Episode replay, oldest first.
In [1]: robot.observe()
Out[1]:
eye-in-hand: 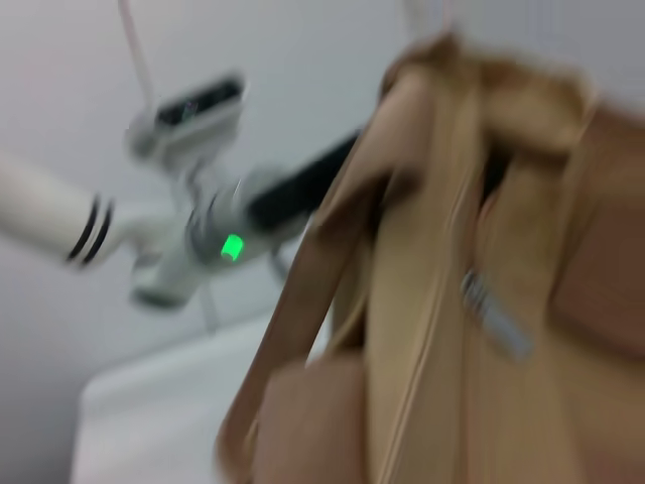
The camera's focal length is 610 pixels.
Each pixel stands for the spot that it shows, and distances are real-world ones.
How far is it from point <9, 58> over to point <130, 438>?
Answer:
49 cm
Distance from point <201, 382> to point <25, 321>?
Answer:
26 cm
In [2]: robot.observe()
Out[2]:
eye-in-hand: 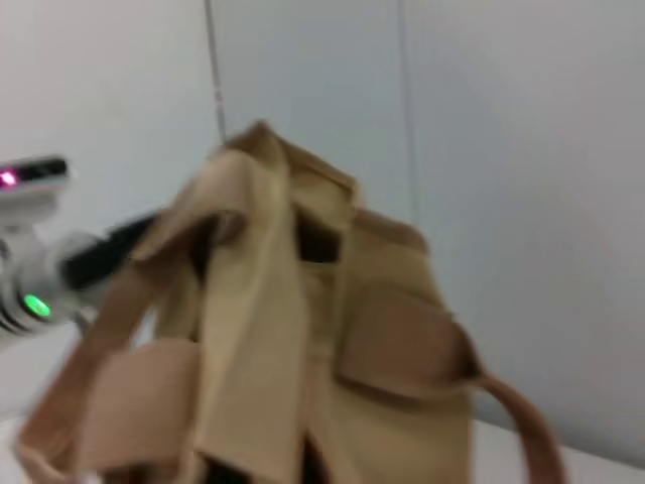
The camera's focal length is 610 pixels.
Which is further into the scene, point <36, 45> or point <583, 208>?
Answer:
point <36, 45>
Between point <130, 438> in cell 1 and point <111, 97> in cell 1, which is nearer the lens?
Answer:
point <130, 438> in cell 1
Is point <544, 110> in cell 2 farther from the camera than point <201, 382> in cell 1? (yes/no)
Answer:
no
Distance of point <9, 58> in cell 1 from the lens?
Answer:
77 cm
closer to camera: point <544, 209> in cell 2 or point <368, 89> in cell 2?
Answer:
point <544, 209> in cell 2
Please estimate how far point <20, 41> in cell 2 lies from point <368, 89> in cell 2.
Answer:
49 cm
